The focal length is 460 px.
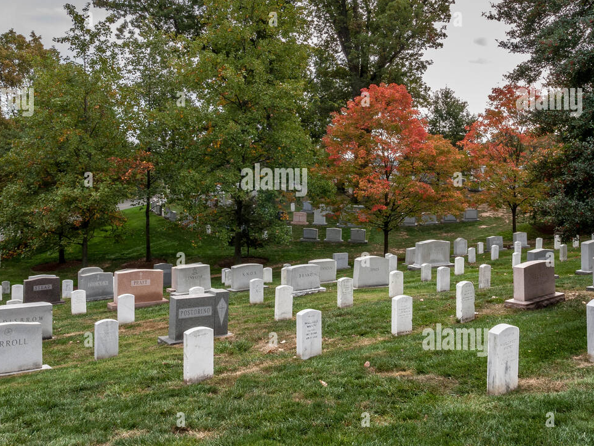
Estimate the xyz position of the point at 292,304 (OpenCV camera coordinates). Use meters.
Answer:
(-0.14, 2.08, 11.93)

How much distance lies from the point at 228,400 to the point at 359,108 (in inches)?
679

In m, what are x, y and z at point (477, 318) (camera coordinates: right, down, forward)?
(3.94, 2.07, 10.33)

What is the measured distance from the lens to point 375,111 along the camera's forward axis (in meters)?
21.0

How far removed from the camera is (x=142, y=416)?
18.7ft

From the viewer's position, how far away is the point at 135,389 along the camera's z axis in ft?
22.2

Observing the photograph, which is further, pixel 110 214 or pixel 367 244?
pixel 367 244

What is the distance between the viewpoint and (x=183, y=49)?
2581 centimetres

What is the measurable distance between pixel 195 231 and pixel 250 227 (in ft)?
18.3

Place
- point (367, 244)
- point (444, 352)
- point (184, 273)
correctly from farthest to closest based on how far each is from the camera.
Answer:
point (367, 244) → point (184, 273) → point (444, 352)

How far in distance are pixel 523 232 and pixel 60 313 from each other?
891 inches

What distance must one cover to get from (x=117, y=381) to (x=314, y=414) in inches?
132

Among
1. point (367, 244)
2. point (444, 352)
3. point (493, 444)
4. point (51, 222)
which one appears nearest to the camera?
point (493, 444)

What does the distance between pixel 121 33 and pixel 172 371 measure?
29.2 m

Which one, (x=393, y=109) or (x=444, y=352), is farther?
(x=393, y=109)

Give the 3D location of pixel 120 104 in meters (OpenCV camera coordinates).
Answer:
(-8.96, -6.03, 22.79)

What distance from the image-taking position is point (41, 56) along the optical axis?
28.4 m

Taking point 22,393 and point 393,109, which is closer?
point 22,393

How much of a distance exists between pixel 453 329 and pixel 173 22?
30.2 meters

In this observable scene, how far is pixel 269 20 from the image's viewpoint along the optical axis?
70.5ft

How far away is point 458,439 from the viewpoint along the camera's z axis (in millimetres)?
4930

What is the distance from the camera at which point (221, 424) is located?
5472 millimetres

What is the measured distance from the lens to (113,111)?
882 inches
